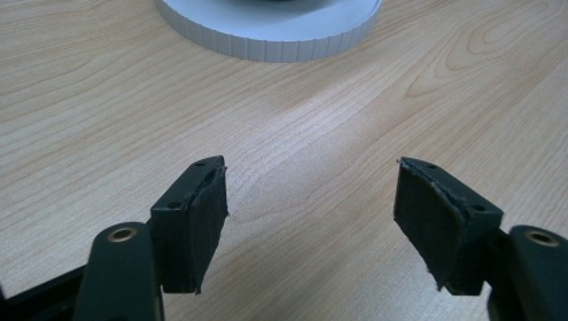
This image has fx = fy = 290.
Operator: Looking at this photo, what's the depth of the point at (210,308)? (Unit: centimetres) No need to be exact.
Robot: Estimated at 11 cm.
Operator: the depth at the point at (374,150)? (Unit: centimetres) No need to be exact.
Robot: Approximately 15 cm.
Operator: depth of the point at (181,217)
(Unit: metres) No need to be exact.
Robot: Close to 0.07 m.
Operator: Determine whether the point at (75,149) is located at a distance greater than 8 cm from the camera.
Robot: Yep
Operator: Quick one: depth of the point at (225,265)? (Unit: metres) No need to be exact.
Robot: About 0.12 m.
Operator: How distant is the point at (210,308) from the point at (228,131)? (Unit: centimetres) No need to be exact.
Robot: ~8 cm
